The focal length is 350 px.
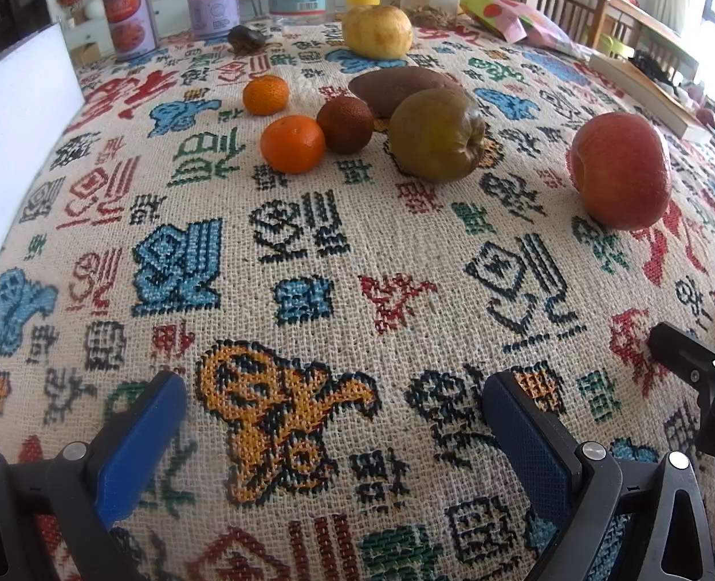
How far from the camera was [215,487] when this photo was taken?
9.1cm

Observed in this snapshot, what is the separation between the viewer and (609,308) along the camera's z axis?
135mm

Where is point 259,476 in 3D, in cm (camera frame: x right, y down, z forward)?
(-2.9, 5.8, 9.5)

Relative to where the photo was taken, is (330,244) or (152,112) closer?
(330,244)

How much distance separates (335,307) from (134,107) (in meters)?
0.26

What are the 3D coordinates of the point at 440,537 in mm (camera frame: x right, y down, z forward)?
(27, 75, 86)

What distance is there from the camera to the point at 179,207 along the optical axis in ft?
0.52

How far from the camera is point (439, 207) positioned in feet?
0.54

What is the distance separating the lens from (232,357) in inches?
4.60

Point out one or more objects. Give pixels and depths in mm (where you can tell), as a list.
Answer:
- yellow fruit (376,31): 245 mm
- brown sweet potato (404,87)
- dark red fruit (345,125): 168 mm
- green-brown pear (436,133): 145 mm

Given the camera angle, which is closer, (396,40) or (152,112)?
(152,112)

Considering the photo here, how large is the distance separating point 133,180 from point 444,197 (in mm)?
175

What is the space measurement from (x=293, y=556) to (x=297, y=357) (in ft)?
0.22

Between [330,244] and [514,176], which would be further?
[514,176]

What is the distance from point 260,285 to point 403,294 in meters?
0.06

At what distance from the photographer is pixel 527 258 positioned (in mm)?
149

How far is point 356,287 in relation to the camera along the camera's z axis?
0.14 meters

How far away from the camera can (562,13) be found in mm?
1309
